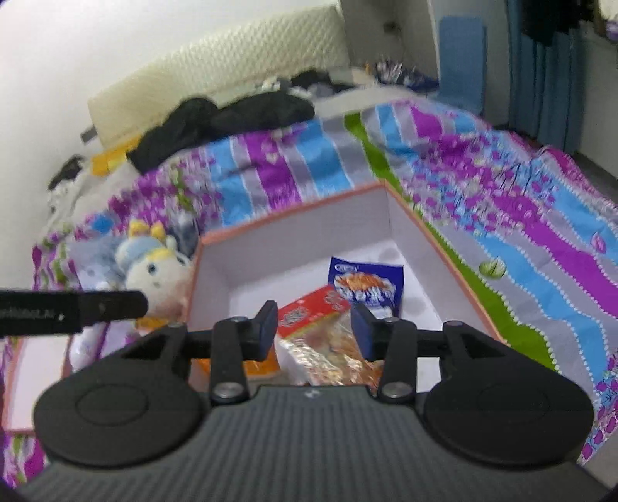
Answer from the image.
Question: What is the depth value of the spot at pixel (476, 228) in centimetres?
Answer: Approx. 45.7 cm.

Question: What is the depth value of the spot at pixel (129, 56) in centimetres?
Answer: Approx. 134.8 cm.

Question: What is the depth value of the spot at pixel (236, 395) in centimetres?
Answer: Approx. 5.4 cm.

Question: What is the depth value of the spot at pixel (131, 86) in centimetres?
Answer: Approx. 143.4 cm.

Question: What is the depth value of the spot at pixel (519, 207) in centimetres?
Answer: Approx. 44.9 cm.

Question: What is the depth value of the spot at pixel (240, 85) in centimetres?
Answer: Approx. 163.4 cm.

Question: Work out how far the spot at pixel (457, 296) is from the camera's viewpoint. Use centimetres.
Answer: Approx. 27.7 cm.

